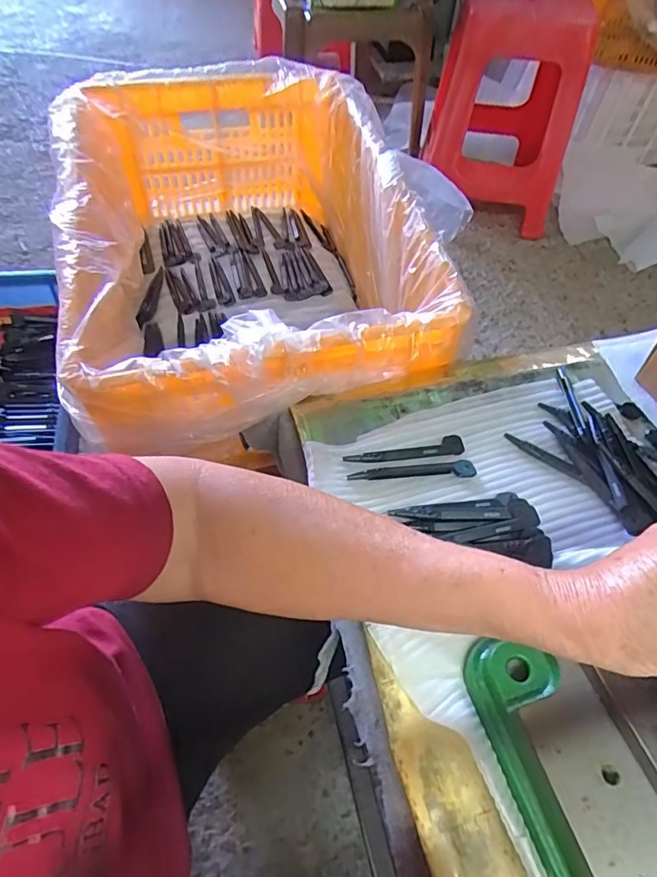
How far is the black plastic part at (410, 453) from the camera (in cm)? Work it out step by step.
Edges: (342, 457), (463, 445)
Physical size: about 9.5 cm
Size in the image = sqrt((463 - 342)^2 + (457 - 445)^2) = 122 px
Focal length: about 530 px
Depth = focal length * physical size / size in the image = 530 * 9.5 / 122 = 41.3 cm
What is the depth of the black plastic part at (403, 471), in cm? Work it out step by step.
Edges: (348, 474), (476, 470)
Physical size: about 9.8 cm
Size in the image = sqrt((476 - 348)^2 + (474 - 470)^2) = 128 px
Depth = focal length * physical size / size in the image = 530 * 9.8 / 128 = 40.6 cm
